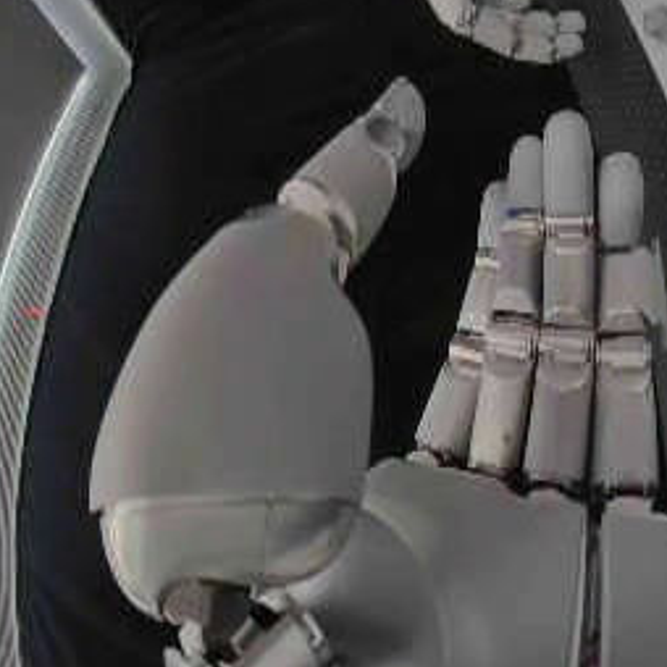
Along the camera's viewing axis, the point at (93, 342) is 1054 mm out.
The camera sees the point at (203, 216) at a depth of 981 mm.
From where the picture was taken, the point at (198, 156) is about 1081 mm away.
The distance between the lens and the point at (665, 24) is 127 mm.
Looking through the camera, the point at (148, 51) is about 1516 mm away.
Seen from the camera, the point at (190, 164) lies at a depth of 1087 mm.
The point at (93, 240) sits 1211 mm from the camera.
